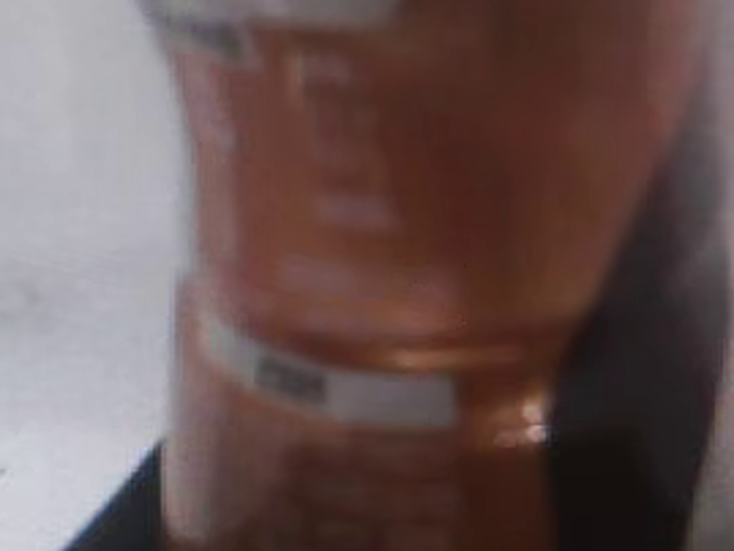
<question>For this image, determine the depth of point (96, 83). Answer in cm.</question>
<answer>11.4 cm</answer>
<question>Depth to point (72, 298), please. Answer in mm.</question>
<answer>129 mm</answer>
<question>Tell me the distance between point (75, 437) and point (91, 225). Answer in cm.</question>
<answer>2.7 cm</answer>
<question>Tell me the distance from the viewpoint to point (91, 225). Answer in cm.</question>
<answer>12.3 cm</answer>
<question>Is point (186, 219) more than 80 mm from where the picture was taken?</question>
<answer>yes</answer>
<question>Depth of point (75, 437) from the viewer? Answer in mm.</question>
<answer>140 mm</answer>
